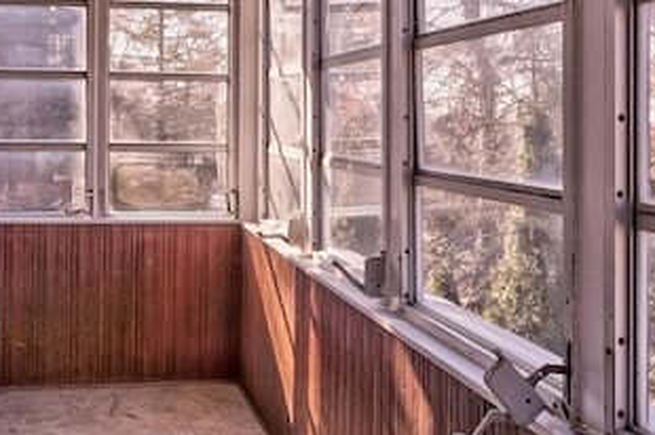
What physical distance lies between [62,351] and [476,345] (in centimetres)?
270

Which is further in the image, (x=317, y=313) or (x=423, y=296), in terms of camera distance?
(x=317, y=313)

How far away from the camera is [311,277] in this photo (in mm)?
2771

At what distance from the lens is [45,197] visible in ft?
12.5

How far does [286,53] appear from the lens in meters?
3.34

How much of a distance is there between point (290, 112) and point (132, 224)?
1132 millimetres

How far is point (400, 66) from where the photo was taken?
2046 millimetres

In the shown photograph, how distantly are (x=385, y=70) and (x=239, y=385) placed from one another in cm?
235

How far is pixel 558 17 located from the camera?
1.44m

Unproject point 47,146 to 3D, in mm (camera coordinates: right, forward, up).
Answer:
(-1461, 3761, 364)

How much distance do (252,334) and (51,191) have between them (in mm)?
1284

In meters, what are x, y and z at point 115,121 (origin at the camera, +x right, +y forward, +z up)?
(-1.12, 3.83, 0.50)

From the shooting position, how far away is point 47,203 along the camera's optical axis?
382 centimetres

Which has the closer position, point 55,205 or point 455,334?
point 455,334

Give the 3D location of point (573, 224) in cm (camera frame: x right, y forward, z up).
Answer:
(42, 140, -1)

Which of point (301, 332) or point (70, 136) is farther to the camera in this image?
point (70, 136)

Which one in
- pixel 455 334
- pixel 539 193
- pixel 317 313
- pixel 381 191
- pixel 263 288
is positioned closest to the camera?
pixel 539 193

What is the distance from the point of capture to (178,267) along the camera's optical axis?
12.9ft

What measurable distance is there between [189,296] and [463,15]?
258 centimetres

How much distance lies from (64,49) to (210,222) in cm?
119

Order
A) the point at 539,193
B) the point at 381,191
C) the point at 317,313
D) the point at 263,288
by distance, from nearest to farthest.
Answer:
the point at 539,193, the point at 381,191, the point at 317,313, the point at 263,288

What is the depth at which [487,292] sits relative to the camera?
1.79 meters

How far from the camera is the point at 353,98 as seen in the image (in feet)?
8.20
